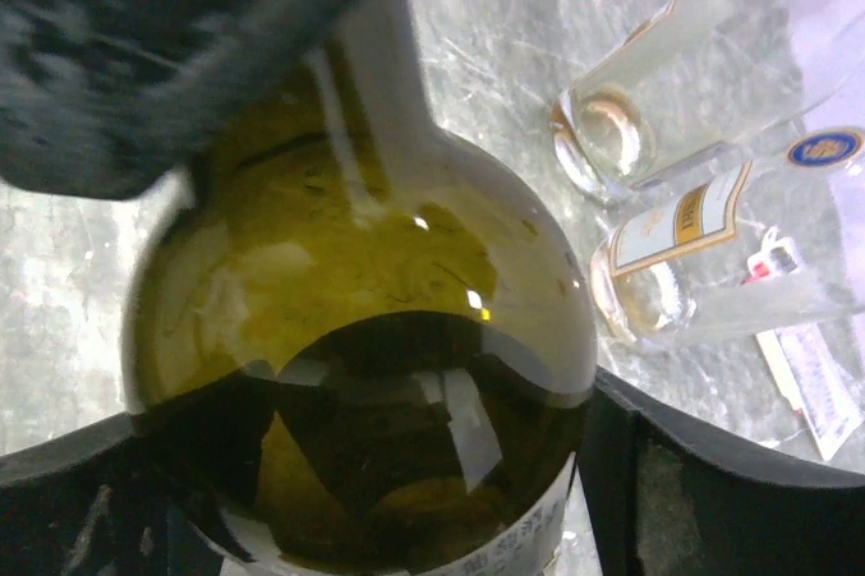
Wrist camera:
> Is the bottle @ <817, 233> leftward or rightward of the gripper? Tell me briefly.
To bring the tool in line with the bottle @ <817, 233>, nudge it right.
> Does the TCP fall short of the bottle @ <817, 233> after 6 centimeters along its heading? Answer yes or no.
Yes
